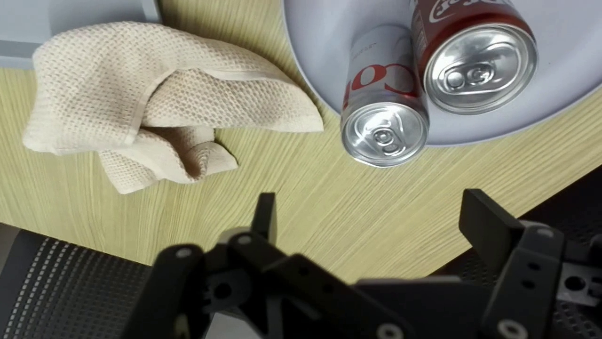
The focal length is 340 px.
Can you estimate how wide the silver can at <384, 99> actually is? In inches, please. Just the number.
1.9
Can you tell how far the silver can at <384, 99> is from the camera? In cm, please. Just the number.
20.1
